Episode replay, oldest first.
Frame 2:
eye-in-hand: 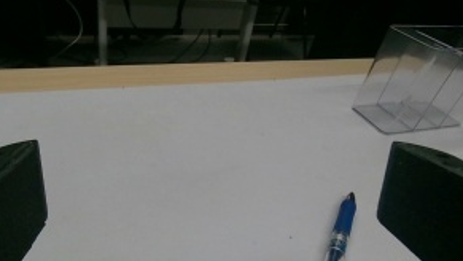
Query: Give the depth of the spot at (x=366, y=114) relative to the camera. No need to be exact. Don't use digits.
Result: Forty-three centimetres.
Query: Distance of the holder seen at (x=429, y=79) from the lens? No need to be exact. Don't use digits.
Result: Thirty-seven centimetres.
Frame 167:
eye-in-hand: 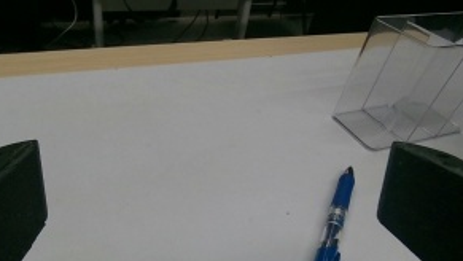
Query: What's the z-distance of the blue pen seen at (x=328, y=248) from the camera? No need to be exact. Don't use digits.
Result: Twenty-two centimetres.
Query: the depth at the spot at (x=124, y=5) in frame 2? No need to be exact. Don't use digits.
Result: One hundred fifty-one centimetres.
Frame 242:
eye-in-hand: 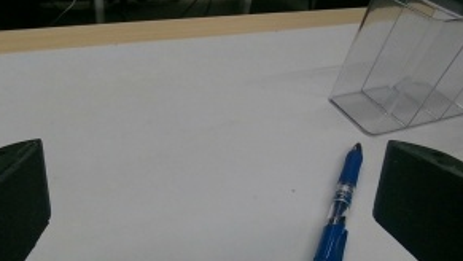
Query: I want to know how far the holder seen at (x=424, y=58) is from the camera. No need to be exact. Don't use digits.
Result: Twenty-six centimetres.
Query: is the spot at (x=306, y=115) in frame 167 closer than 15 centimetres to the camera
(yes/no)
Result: No.
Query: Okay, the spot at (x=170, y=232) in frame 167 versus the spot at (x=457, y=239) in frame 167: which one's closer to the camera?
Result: The spot at (x=457, y=239) in frame 167.
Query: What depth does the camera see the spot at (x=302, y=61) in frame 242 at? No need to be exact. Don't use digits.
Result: Forty centimetres.
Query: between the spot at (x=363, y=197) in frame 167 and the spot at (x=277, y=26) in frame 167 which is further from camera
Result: The spot at (x=277, y=26) in frame 167.
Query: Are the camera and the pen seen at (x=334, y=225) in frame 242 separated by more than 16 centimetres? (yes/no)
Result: Yes.
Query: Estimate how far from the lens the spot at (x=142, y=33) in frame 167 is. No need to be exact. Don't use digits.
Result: One hundred ninety-seven centimetres.
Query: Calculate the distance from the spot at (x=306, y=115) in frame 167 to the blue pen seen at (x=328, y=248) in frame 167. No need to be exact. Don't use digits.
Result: Seventeen centimetres.
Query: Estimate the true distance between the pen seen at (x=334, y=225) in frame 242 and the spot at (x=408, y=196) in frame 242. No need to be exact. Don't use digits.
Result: Thirteen centimetres.
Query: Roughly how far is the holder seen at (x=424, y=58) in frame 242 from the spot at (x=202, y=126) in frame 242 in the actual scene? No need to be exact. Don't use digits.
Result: Seventeen centimetres.
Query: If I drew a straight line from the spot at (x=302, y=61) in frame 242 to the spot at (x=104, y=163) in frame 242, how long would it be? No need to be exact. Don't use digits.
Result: Twenty-five centimetres.
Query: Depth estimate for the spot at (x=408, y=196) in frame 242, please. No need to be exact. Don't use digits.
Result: Nine centimetres.
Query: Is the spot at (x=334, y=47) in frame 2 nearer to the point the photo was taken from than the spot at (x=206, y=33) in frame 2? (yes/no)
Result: Yes.
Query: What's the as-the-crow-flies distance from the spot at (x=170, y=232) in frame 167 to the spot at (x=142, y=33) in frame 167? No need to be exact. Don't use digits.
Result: One hundred ninety-three centimetres.
